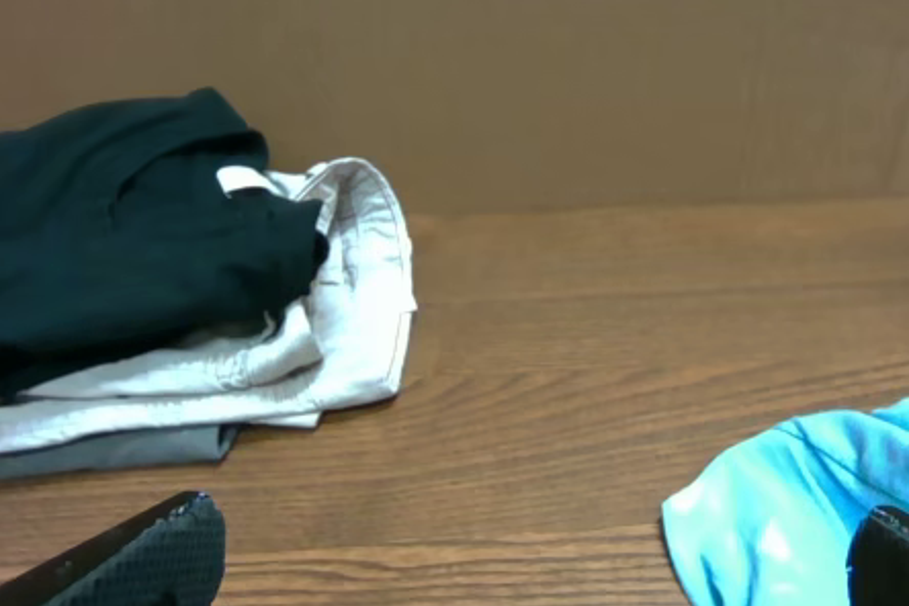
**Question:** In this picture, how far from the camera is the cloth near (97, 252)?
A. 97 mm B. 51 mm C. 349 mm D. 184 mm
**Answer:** C.

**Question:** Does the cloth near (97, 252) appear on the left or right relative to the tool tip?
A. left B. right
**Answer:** A.

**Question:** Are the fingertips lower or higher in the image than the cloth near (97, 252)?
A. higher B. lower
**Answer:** B.

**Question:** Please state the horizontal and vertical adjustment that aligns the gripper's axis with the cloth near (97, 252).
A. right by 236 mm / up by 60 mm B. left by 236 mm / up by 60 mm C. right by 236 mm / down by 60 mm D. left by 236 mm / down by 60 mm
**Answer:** D.

